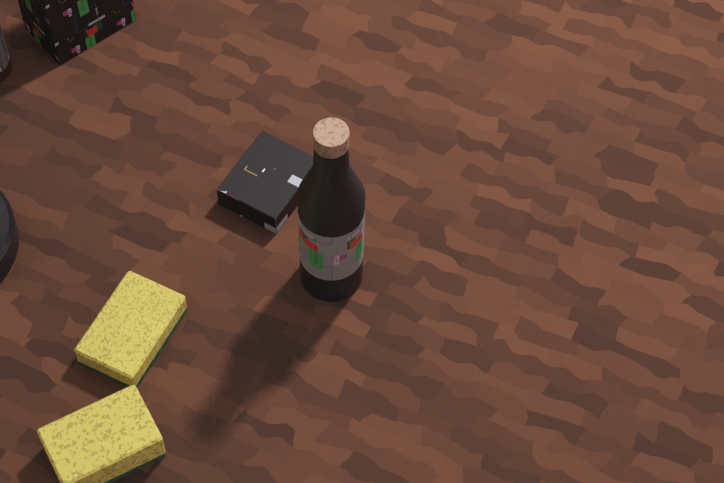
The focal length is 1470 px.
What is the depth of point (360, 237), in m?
1.327
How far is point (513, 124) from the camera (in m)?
1.511
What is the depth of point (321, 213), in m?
1.274
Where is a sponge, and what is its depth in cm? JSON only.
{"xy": [131, 330], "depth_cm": 134.6}
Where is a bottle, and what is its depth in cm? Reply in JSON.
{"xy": [331, 217], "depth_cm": 127.5}
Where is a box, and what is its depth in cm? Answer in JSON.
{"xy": [265, 182], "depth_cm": 143.3}
